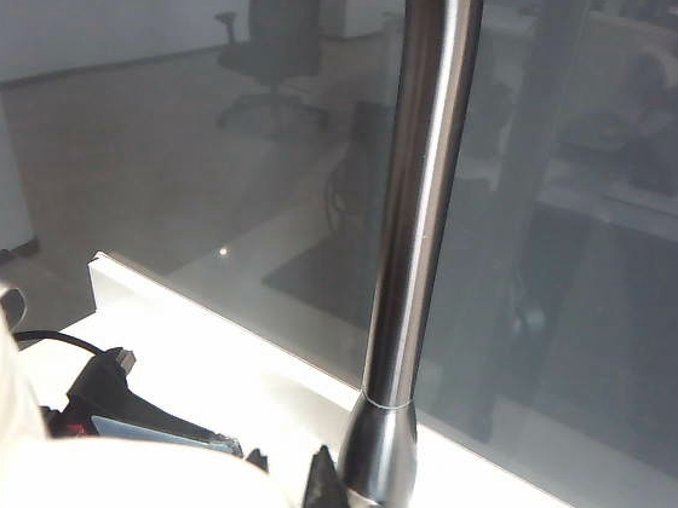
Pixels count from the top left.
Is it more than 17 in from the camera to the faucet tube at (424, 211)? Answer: no
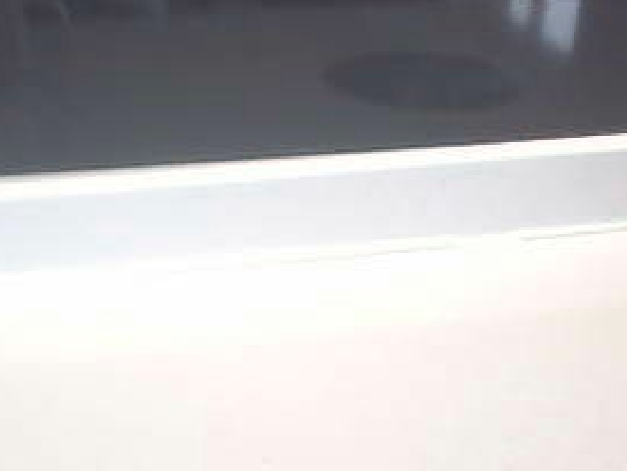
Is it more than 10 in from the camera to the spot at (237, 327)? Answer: yes
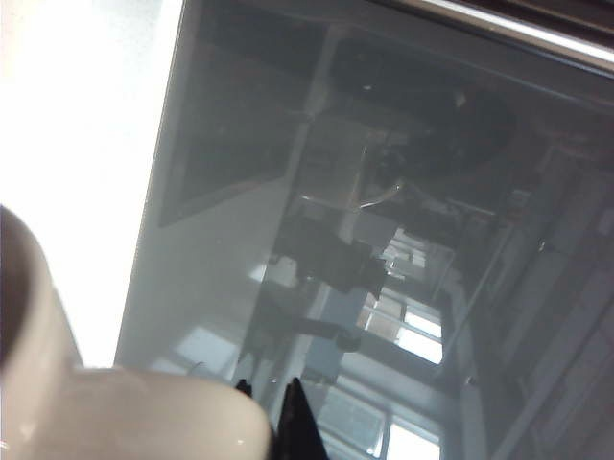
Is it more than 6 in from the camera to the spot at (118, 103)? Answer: yes
